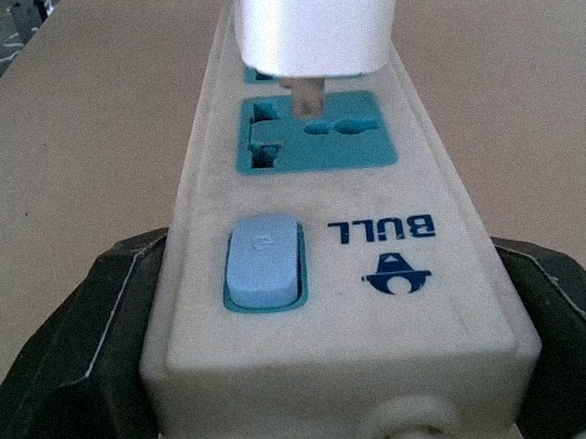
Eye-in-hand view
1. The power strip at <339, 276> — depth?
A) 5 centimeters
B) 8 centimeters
B
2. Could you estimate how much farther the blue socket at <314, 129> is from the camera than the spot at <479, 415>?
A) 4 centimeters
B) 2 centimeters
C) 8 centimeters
A
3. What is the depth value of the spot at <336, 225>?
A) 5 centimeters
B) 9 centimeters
B
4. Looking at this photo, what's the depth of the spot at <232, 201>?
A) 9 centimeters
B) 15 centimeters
A
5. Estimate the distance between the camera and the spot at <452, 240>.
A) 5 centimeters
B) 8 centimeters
B
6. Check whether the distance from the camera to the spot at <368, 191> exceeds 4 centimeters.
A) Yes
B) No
A
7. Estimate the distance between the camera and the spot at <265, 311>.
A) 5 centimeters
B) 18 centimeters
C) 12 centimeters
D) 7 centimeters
D
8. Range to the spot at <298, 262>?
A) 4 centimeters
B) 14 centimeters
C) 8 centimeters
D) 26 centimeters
C
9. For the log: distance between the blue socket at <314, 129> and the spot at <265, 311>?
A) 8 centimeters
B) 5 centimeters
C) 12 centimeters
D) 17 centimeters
B
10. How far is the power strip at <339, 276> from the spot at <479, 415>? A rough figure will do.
3 centimeters
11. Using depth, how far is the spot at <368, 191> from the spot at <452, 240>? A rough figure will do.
2 centimeters
